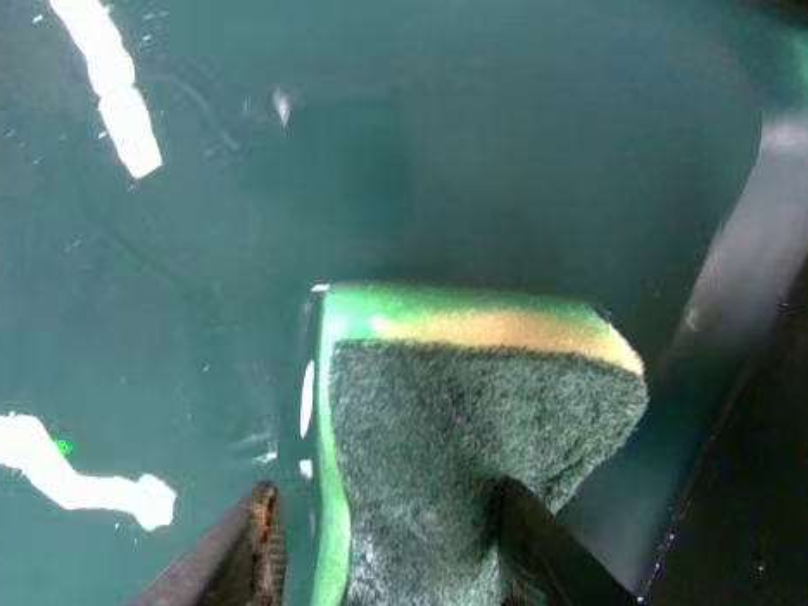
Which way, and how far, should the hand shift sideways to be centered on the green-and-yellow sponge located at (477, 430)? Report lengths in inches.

Right: 0.6 inches

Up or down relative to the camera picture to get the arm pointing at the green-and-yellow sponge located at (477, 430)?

Up

